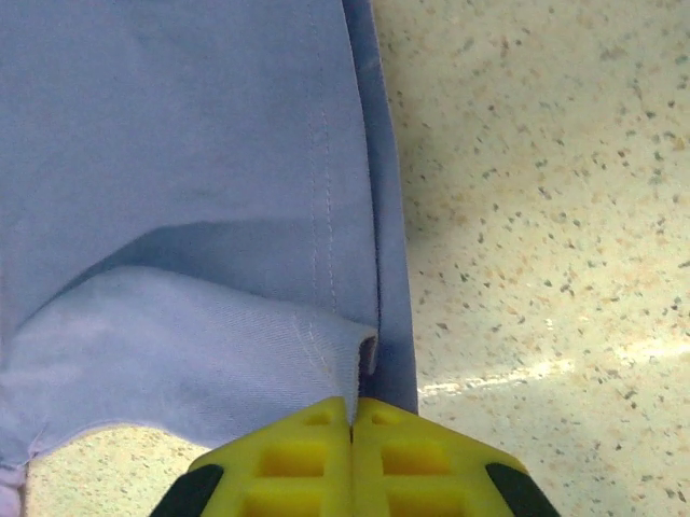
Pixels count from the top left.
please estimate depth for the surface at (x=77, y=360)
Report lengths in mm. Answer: It's 262 millimeters away.
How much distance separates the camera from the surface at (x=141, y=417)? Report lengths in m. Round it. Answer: The camera is 0.25 meters from the surface at (x=141, y=417).
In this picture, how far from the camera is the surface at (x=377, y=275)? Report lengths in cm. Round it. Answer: 16 centimeters.
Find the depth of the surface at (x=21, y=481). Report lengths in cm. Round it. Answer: I'd say 34 centimeters.
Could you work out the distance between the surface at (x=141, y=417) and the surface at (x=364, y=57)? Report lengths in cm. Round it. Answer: I'd say 23 centimeters.
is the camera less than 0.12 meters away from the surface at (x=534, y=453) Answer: No.
